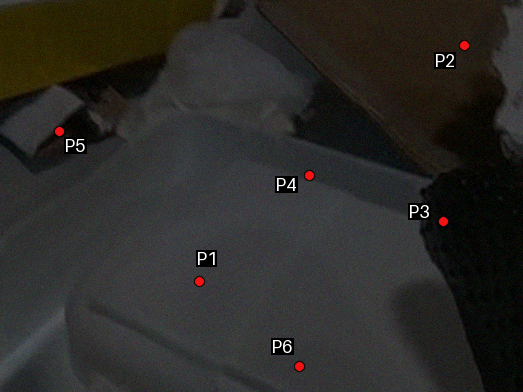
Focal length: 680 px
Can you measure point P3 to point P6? Around 3.2 cm.
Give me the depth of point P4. Around 16.5 cm.
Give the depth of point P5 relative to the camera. Around 21.2 cm.
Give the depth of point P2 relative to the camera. Around 23.5 cm.
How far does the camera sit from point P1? Around 12.4 cm.
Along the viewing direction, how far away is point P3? Around 10.2 cm.
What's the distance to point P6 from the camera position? Around 11.1 cm.
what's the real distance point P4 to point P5 Around 9.1 cm.
